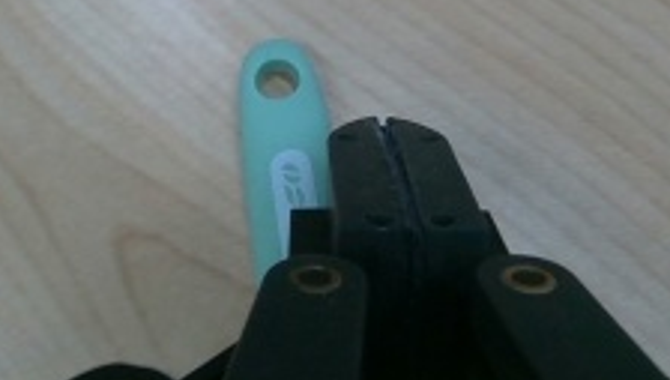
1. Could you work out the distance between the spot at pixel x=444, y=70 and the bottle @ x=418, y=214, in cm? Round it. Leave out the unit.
No bottle visible.
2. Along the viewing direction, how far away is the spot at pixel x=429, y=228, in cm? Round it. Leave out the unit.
8
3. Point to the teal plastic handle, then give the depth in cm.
x=270, y=145, 12 centimetres
